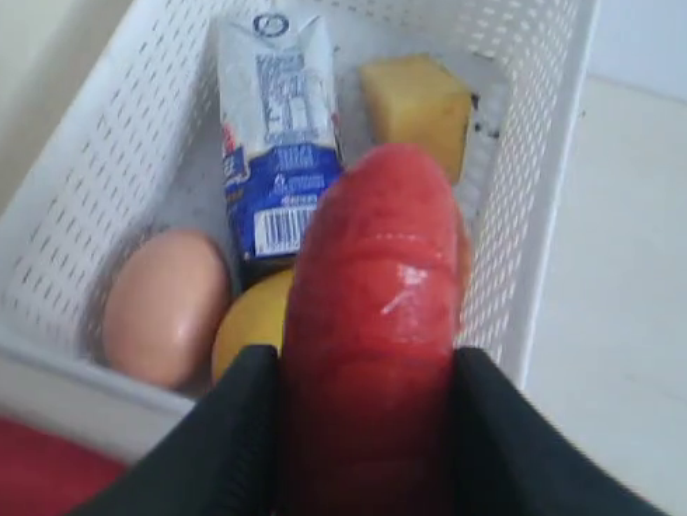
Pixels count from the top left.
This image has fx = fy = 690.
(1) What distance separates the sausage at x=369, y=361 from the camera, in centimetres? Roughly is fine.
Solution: 10 centimetres
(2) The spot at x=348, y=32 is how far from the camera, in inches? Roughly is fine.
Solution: 13 inches
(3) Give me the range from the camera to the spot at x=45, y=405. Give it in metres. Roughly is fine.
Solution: 0.26 metres
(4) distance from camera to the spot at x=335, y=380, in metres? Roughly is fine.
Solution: 0.10 metres
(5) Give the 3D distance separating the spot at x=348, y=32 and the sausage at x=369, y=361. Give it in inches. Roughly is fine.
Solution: 10 inches
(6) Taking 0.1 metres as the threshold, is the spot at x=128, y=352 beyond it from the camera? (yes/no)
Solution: Yes
